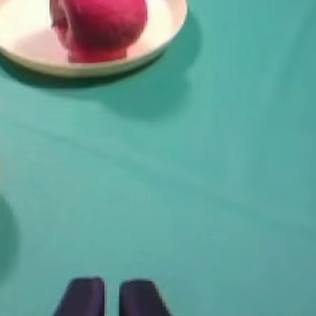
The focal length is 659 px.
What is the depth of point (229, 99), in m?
0.48
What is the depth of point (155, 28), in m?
0.52
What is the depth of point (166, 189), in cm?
42.2
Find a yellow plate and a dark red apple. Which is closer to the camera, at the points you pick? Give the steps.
Yellow plate: pixel (13, 20), depth ≈ 52.8 cm
Dark red apple: pixel (96, 8), depth ≈ 45.6 cm
Compare the depths: 45.6 < 52.8
Closer to the camera: dark red apple
